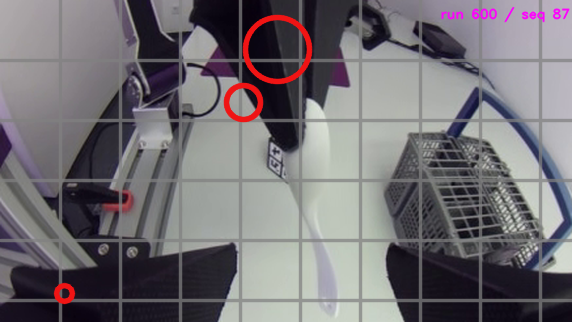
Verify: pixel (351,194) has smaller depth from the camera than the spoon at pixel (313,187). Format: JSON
{"value": false}
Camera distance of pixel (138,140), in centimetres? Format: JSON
{"value_cm": 42.7}
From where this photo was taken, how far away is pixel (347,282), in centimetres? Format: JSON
{"value_cm": 33.7}
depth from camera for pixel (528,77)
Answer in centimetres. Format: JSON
{"value_cm": 65.3}
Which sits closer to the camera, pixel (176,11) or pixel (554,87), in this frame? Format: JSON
{"value": "pixel (554,87)"}
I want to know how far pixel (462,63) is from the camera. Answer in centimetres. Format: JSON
{"value_cm": 89.2}
